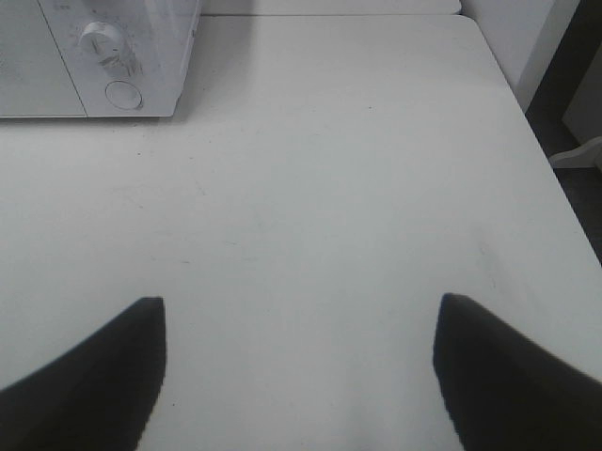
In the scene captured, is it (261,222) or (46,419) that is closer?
(46,419)

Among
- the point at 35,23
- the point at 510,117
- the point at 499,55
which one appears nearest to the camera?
the point at 35,23

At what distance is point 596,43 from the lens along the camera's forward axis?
153.4cm

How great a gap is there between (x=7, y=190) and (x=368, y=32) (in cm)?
47.8

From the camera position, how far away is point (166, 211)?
43.8 centimetres

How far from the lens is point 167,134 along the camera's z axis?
0.510m

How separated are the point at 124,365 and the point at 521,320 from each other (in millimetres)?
343

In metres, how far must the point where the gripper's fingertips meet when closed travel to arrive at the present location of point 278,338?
0.244

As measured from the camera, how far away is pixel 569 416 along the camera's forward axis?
0.068 m

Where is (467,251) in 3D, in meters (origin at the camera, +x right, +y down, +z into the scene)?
(0.143, 0.039, 0.406)

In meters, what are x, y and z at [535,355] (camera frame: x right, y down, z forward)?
(0.043, 0.028, 0.088)

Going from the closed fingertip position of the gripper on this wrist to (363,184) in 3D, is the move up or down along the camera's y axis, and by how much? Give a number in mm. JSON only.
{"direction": "up", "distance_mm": 53}

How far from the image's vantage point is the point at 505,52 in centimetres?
58.9

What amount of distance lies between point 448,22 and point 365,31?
121 mm

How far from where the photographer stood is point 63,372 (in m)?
0.081

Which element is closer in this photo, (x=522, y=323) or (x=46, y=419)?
(x=46, y=419)

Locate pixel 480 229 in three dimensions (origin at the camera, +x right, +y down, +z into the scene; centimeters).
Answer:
(16.0, 2.1, 42.3)

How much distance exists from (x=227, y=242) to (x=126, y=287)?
8.9 centimetres

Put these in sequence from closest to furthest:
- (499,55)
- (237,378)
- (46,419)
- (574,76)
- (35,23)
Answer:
(46,419)
(237,378)
(35,23)
(499,55)
(574,76)

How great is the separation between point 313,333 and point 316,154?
201 mm

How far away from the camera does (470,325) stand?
0.330 feet

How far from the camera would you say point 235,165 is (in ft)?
1.569

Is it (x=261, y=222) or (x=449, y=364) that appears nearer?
(x=449, y=364)

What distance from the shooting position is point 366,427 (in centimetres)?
31.1

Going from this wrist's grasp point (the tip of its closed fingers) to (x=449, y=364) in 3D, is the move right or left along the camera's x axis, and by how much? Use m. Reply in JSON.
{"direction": "right", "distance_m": 0.035}

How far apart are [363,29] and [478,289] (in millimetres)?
421

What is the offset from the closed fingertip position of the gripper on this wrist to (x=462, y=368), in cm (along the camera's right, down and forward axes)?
(3.6, 0.5, -1.5)
